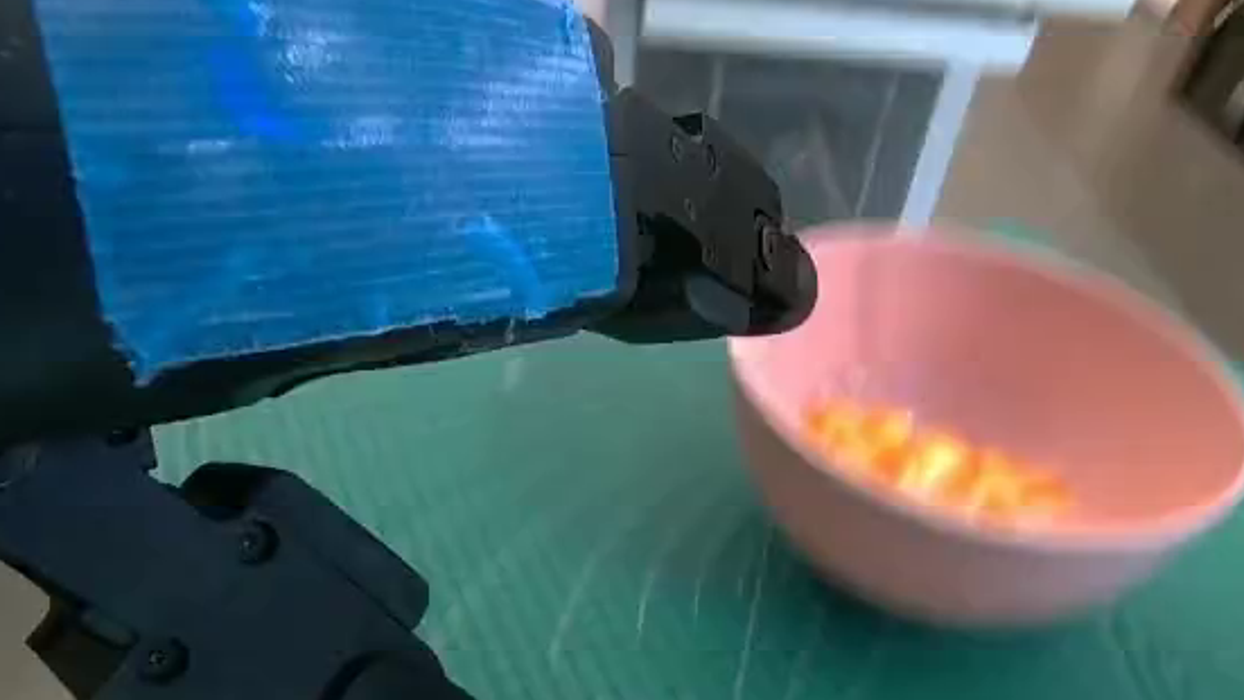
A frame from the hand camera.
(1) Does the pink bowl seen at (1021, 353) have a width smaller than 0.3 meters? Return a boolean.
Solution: true
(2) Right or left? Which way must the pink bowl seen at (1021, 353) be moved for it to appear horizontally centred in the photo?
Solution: left
